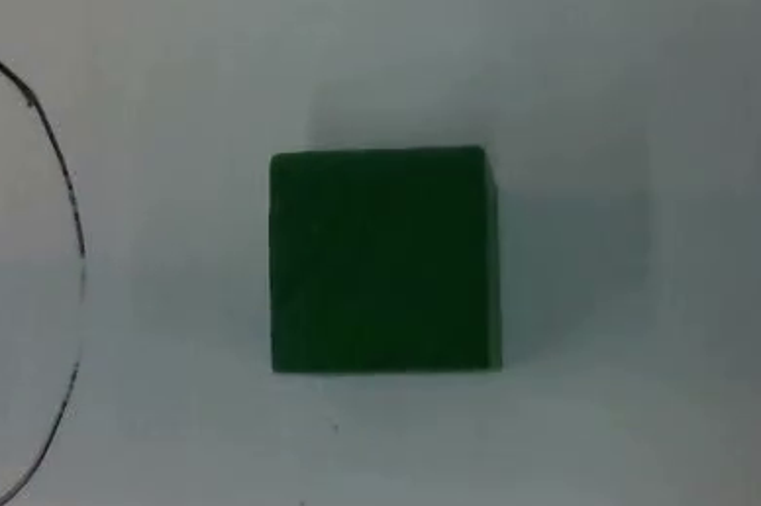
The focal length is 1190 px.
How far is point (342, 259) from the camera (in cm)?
25.9
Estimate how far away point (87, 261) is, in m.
0.323
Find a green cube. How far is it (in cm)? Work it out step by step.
Pixel: (383, 259)
Edges: (268, 264), (498, 257)
Apparent size = √((498 − 268)² + (264 − 257)²) = 230 px
Physical size ≈ 5.0 cm
Distance = focal length × physical size / apparent size = 1190 × 5.0 / 230 = 25.9 cm
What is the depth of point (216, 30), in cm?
32.4
